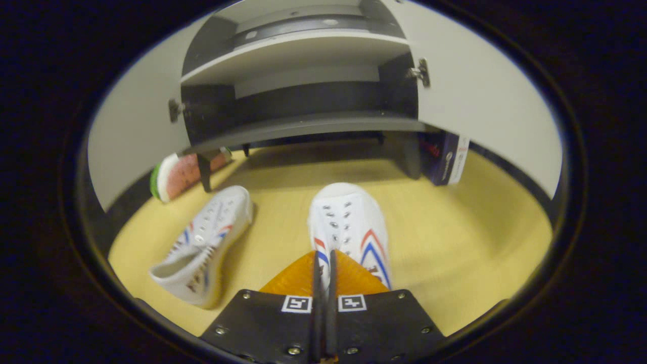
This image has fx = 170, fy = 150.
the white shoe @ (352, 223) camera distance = 0.166 meters.
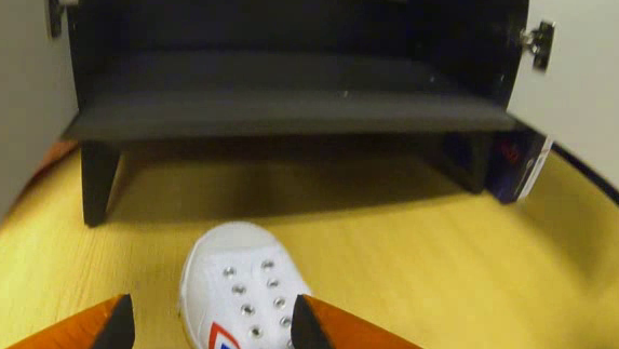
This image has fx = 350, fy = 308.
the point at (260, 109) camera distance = 0.256 meters.
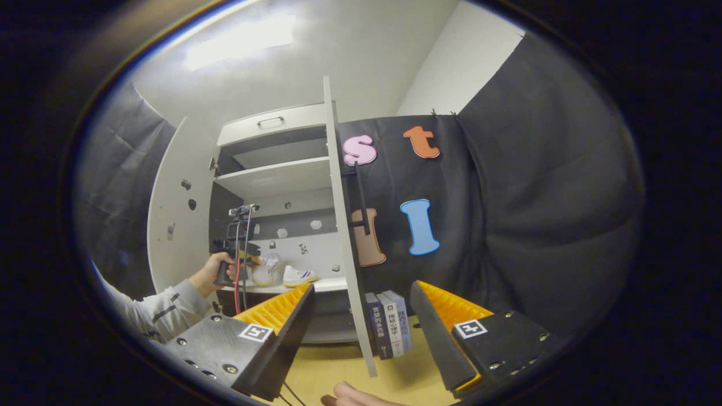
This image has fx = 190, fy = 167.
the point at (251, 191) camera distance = 0.742 meters.
